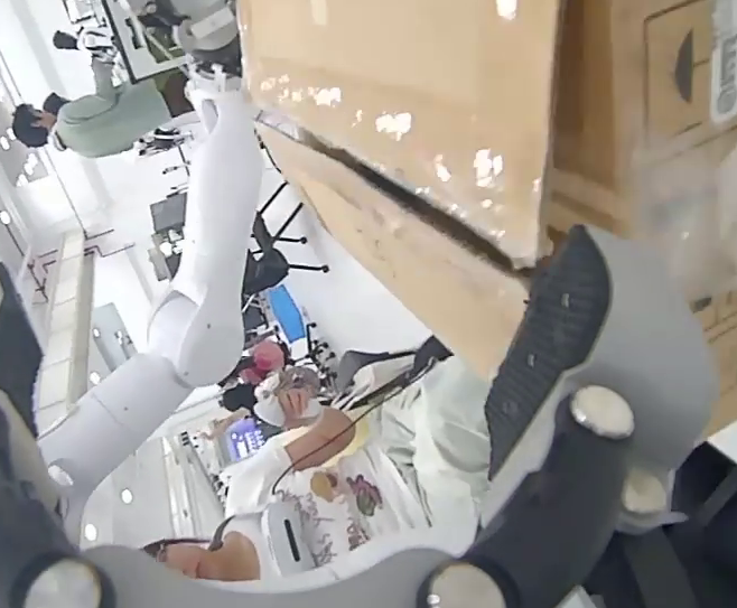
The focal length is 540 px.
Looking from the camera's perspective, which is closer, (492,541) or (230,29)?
(492,541)

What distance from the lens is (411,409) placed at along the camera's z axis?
3.658 ft

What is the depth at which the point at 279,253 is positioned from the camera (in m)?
3.626

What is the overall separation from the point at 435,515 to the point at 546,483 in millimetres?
1058

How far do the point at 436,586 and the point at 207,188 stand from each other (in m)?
0.556

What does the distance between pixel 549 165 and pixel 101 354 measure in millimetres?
7120

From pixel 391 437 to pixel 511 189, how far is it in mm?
1079

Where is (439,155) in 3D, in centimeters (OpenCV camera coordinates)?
(2.3, -4.9, 17.7)

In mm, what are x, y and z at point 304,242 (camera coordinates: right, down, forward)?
(-482, -440, 3801)

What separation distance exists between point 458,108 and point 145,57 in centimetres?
199.3

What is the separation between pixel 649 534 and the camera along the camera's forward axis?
8.6cm

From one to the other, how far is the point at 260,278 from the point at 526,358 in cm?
367.0

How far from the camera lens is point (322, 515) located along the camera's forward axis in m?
1.206

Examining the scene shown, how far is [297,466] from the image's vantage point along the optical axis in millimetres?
1227

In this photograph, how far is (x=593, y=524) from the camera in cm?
7.3

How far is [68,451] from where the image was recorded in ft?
1.885

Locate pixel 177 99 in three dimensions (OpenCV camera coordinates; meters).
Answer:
(-0.948, -1.006, 2.441)

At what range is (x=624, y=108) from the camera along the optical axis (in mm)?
129

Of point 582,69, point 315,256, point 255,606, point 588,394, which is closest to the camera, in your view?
point 255,606

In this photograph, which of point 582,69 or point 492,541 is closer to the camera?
point 492,541

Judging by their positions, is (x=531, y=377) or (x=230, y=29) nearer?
(x=531, y=377)

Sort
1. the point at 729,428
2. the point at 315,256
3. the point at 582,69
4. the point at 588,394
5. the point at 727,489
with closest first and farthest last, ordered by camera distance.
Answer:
the point at 588,394, the point at 582,69, the point at 729,428, the point at 727,489, the point at 315,256

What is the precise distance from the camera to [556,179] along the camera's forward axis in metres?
0.145
